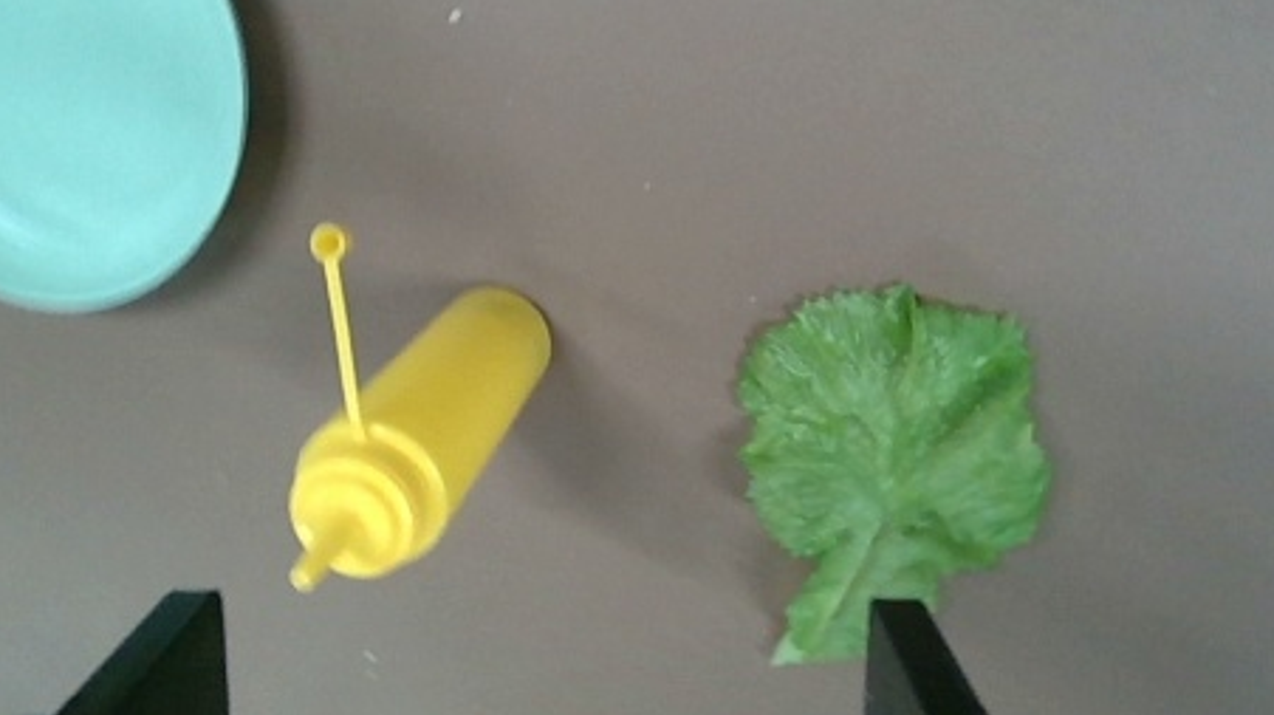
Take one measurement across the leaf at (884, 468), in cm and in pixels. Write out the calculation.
Real span ≈ 11.0 cm
Edge pixels: (749, 489), (1039, 444)
Apparent span = sqrt((1039 - 749)^2 + (489 - 444)^2) = 293 px
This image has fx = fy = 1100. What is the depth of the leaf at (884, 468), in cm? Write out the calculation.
Depth = focal length * real span / apparent span = 1100 * 11.0 / 293 = 41.3 cm
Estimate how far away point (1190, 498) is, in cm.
40.9
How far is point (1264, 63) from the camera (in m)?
0.372
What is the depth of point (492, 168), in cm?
43.9
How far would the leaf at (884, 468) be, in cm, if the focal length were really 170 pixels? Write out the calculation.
Depth = focal length * real span / apparent span = 170 * 11.0 / 293 = 6.4 cm
